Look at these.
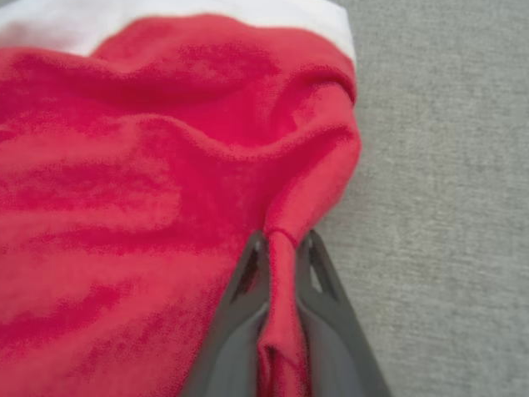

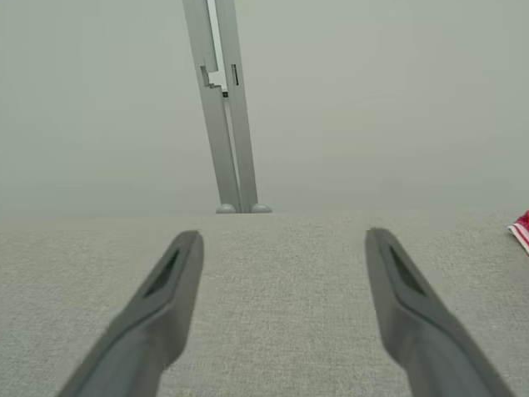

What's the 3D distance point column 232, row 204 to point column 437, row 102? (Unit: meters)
0.41m
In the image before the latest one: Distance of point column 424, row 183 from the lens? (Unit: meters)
0.12m
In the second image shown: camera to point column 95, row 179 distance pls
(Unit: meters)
0.84m
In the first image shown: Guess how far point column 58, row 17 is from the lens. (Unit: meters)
0.13m
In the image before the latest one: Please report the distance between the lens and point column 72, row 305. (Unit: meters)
0.10m
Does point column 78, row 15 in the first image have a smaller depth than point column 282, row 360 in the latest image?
yes
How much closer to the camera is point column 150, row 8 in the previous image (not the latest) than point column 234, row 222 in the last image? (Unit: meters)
0.35m
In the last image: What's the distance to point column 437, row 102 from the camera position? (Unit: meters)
0.67m
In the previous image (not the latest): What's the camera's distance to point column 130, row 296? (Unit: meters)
0.10m
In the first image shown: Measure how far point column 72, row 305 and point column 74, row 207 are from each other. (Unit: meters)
0.03m
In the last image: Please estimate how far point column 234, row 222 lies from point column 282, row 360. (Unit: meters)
0.23m
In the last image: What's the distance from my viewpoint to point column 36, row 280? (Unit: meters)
0.39m
